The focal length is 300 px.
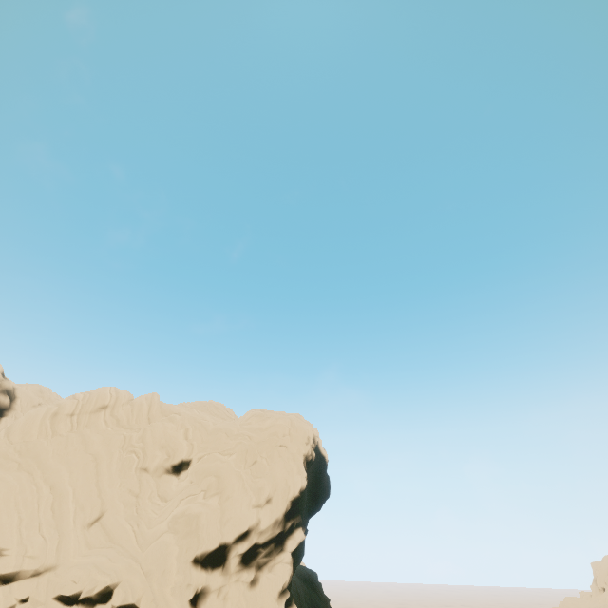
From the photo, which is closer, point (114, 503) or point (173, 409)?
point (114, 503)

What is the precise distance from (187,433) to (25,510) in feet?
45.0

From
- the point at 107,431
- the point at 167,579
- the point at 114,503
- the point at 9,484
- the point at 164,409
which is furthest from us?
the point at 164,409

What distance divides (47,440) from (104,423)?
5.62 meters

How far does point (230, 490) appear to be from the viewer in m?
27.4

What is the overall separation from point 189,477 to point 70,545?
9.63m

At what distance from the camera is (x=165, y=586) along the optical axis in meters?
22.2

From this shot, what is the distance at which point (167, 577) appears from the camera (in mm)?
22516

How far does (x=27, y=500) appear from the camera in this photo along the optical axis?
24219 mm

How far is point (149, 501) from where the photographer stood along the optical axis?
2878 cm

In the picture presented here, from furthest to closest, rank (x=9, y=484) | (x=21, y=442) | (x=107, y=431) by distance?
(x=107, y=431)
(x=21, y=442)
(x=9, y=484)

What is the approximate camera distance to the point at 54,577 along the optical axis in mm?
21266

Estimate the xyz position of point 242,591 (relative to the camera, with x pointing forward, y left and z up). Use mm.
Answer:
(24094, 4856, -22776)

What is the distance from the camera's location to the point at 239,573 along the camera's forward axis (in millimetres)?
24688

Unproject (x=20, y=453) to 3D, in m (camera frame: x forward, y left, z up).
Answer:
(28.50, 26.59, -14.03)

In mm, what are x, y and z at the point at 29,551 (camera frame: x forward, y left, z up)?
(21359, 19257, -17388)

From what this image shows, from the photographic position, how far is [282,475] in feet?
97.7

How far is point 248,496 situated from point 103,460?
15.4 m

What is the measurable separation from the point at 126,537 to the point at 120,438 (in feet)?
33.6

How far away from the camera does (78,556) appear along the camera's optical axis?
23109 millimetres

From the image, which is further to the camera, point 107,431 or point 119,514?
point 107,431

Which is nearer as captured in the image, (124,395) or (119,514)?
(119,514)

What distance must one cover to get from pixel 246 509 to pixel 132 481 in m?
11.8
